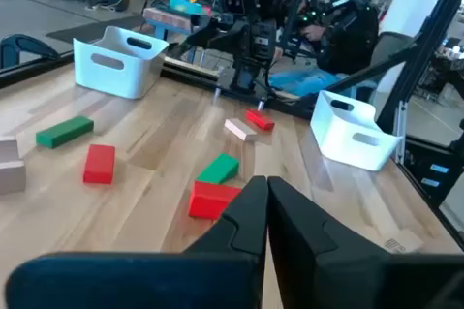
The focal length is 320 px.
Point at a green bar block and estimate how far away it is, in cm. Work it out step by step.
Position in the image: (54, 136)
Edges: (38, 143), (92, 121)
Span in pixels = √((92 - 38)² + (143 - 121)²) = 58 px
Actual span ≈ 7.5 cm
Distance from the camera = focal length · actual span / span in pixels = 320 · 7.5 / 58 = 41.4 cm
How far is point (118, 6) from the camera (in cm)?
496.0
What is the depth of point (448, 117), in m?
3.599
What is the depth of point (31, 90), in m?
0.506
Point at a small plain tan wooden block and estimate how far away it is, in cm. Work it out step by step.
Position in the image: (237, 128)
Edges: (226, 119), (254, 140)
Span in pixels = √((254 - 226)² + (140 - 119)²) = 35 px
Actual span ≈ 6.7 cm
Distance from the camera = focal length · actual span / span in pixels = 320 · 6.7 / 35 = 61.3 cm
